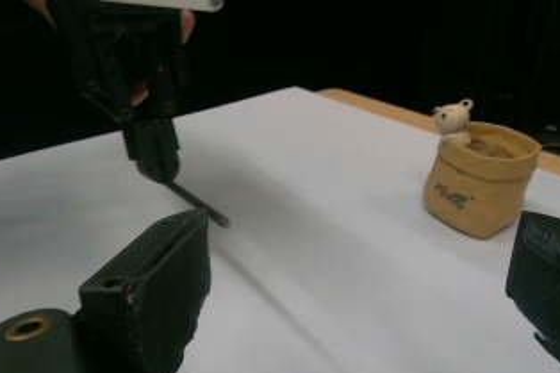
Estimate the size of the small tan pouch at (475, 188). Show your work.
Real span ≈ 10.1 cm
Edge pixels: (461, 231), (498, 125)
Span in pixels = √((498 − 461)² + (231 − 125)²) = 112 px
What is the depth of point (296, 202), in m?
0.392
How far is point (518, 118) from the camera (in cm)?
166.3
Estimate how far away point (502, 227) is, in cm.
33.4
